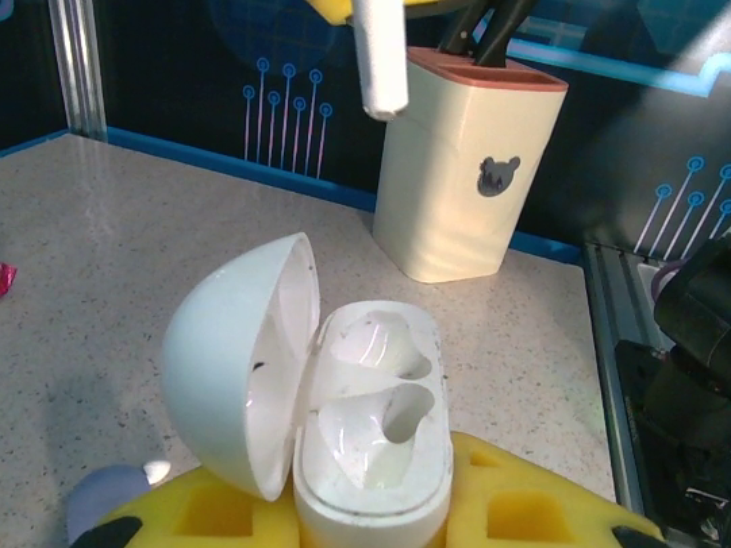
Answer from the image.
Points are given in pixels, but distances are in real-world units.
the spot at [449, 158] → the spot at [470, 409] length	8.4 inches.
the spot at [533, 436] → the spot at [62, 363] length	13.5 inches.
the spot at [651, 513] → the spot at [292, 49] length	24.1 inches.
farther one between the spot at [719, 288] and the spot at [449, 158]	The spot at [449, 158].
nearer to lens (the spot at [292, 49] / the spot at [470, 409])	The spot at [470, 409].
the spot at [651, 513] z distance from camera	13.0 inches.
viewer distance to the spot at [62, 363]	14.7 inches.
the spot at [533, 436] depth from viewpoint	14.9 inches.
